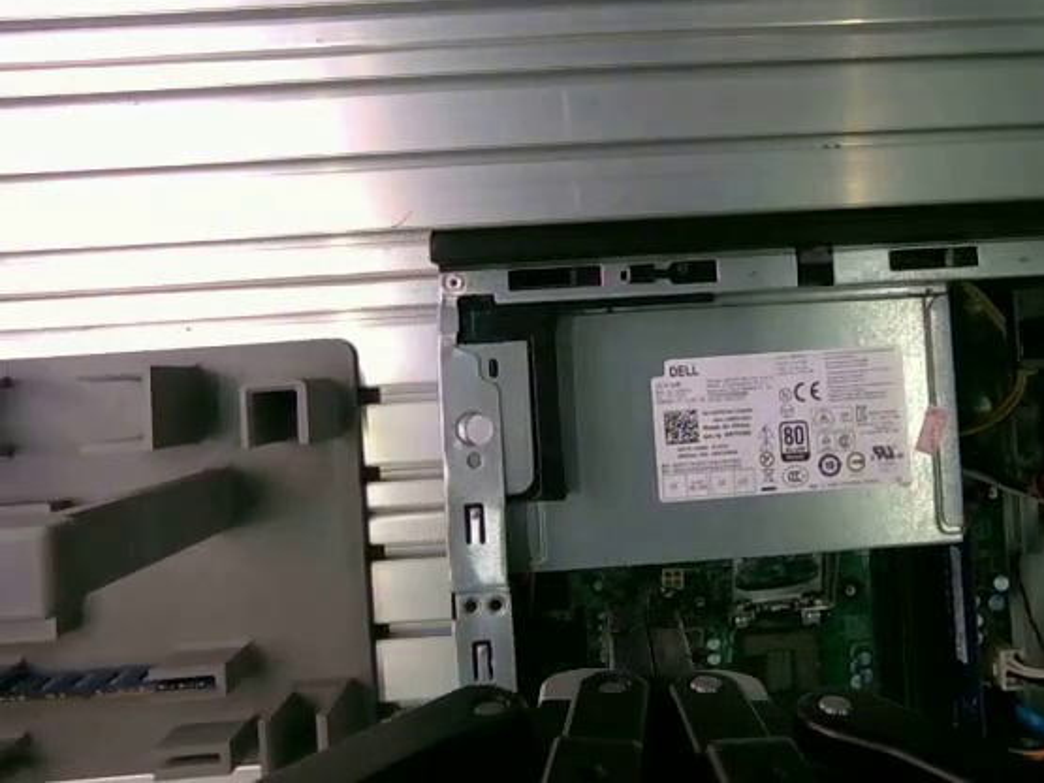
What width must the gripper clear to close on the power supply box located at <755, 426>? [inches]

~3.0 inches

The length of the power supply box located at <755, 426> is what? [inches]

~4.7 inches

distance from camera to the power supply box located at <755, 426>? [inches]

~8.9 inches

